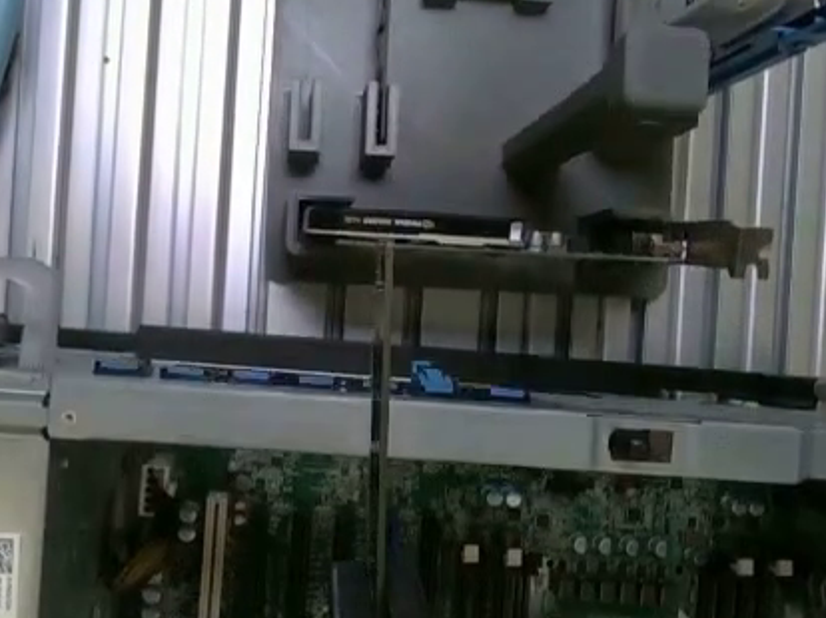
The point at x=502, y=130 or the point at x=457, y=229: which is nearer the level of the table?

the point at x=502, y=130

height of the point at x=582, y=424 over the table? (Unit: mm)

156 mm

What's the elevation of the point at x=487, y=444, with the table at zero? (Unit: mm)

157 mm

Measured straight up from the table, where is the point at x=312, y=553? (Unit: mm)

0 mm

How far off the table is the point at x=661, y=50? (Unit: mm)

135 mm

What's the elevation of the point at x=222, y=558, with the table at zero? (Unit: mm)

18 mm

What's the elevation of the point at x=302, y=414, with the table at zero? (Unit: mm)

159 mm

